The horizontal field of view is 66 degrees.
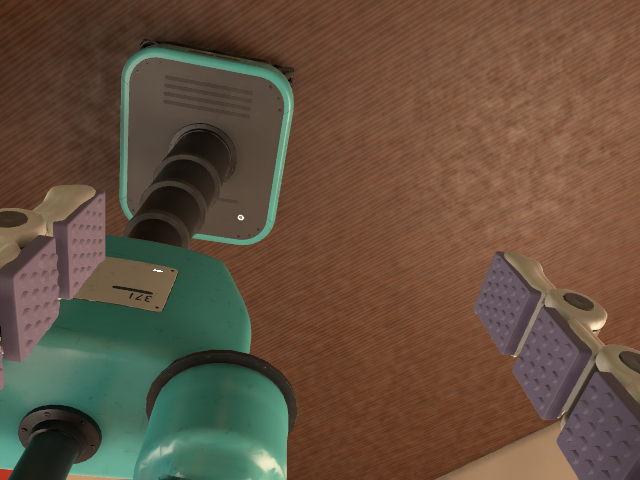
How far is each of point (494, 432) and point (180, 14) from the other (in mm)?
2222

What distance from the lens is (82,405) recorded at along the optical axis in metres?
0.55

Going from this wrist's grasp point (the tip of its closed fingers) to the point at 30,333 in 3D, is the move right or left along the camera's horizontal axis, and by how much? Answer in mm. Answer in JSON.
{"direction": "left", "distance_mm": 57}

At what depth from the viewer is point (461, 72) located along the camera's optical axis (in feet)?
5.22

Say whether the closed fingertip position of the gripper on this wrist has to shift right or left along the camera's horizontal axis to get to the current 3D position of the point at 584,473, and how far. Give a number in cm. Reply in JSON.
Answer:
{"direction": "right", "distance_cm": 6.1}

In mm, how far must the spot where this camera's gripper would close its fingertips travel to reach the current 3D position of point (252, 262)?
1739

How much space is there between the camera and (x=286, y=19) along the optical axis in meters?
1.49

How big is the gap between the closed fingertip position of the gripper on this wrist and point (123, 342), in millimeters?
442

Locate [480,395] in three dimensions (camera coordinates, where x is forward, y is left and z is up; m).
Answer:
(2.241, -0.735, -0.712)

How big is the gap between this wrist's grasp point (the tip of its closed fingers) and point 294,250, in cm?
170.7

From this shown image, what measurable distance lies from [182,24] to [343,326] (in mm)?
1257

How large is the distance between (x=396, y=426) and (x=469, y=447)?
0.41 m

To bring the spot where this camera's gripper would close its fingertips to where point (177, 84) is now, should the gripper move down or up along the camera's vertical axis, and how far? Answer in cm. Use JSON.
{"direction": "up", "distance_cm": 42.8}

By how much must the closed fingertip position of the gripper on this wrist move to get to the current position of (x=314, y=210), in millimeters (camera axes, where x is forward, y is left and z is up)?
(1635, 15, 112)

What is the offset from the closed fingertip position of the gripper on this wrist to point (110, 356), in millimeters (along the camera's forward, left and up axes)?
(369, 217, -119)

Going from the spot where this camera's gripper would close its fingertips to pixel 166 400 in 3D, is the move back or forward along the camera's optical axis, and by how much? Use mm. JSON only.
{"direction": "forward", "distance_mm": 349}

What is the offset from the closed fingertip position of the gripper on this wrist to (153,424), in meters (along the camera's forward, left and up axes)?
(0.333, 0.159, -0.178)

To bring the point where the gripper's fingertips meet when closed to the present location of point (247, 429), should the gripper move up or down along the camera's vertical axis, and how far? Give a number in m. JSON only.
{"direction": "down", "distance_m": 0.174}

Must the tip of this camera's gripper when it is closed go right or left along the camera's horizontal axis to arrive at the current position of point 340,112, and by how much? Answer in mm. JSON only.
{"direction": "right", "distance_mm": 73}

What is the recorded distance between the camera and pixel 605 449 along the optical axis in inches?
3.88
